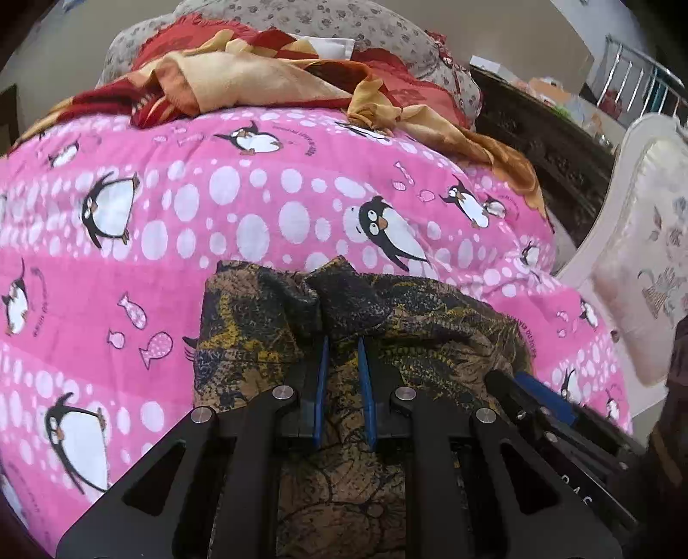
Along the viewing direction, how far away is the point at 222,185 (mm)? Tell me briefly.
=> Around 131 millimeters.
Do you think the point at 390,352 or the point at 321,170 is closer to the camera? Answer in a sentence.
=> The point at 390,352 is in front.
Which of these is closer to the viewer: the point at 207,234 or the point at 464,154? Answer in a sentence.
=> It's the point at 207,234.
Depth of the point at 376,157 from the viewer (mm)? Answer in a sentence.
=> It's about 195 millimeters away.
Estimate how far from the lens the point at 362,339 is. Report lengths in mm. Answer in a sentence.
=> I'd say 109 millimeters.
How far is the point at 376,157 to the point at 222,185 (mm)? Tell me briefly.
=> About 123 millimeters apart.
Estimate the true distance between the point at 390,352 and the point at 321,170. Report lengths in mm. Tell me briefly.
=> About 108 millimeters apart.
